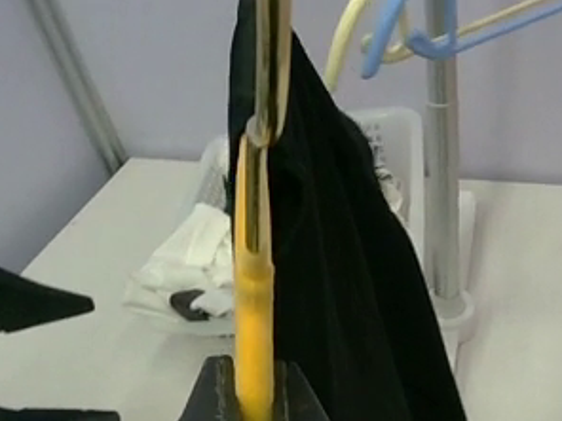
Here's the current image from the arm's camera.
* **deeper of the point at (536, 289) and the point at (82, 334):** point at (82, 334)
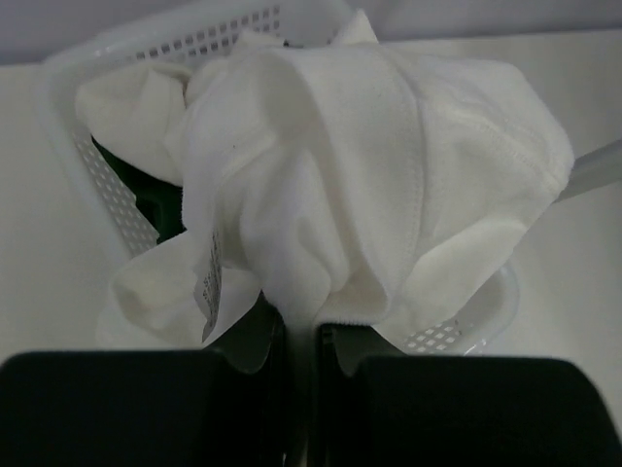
* **deeper of the point at (353, 258) and the point at (584, 258):** point at (584, 258)
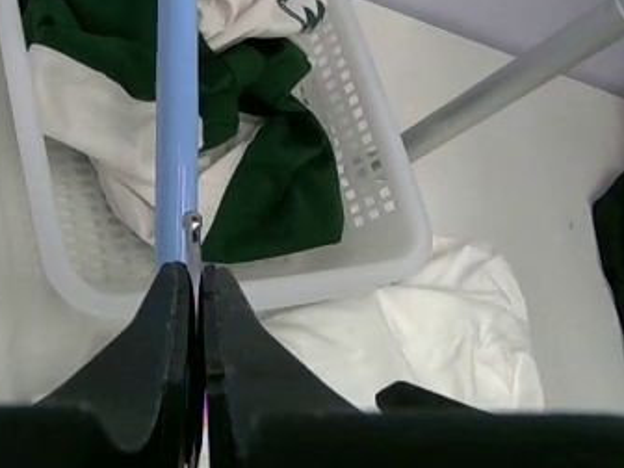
* **deeper of the point at (266, 212) and the point at (491, 227):** point at (491, 227)
